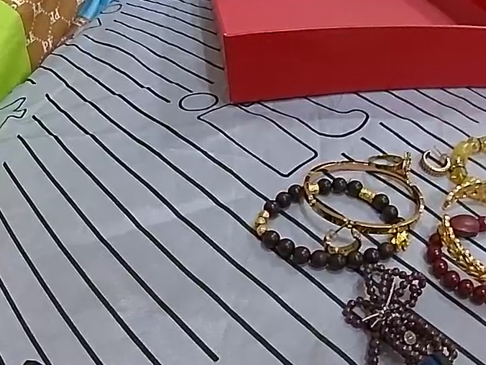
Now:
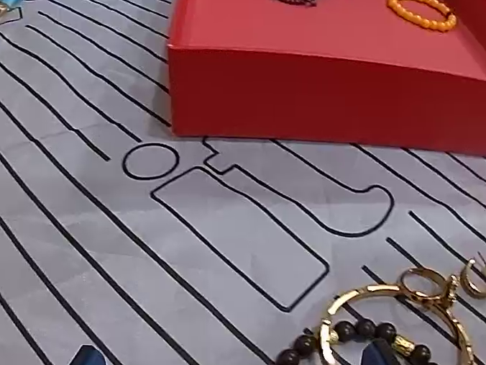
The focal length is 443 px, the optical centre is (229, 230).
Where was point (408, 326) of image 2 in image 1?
[373, 185]
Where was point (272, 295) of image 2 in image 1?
[275, 168]
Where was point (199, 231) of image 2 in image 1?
[229, 136]
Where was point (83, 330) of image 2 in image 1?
[150, 191]
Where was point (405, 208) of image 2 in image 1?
[377, 121]
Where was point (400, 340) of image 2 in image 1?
[364, 190]
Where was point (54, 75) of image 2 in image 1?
[129, 58]
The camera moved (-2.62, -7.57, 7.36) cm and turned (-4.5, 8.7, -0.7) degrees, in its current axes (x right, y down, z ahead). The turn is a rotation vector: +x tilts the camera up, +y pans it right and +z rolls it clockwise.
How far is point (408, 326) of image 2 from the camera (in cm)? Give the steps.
Same point in image 1: (373, 185)
Lens distortion: too large to triangulate
Depth: about 15.5 cm
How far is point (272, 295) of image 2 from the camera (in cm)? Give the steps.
Same point in image 1: (275, 168)
Lens distortion: small
Corrected for the turn = (275, 168) rotated by (4.5, -8.7, 0.7) degrees = (209, 133)
Disparity in y = 133 - 295 = -162 px
Pixels from centre = 133 - 230 = -97 px
Depth = (focal length * move down - pixels from centre * move ahead) / disparity = (443 * (-7.57) - (-97) * 7.36) / (-162) = (-3353.51 - (-713.92)) / (-162) = -2639.59 / (-162) = 16.3 cm
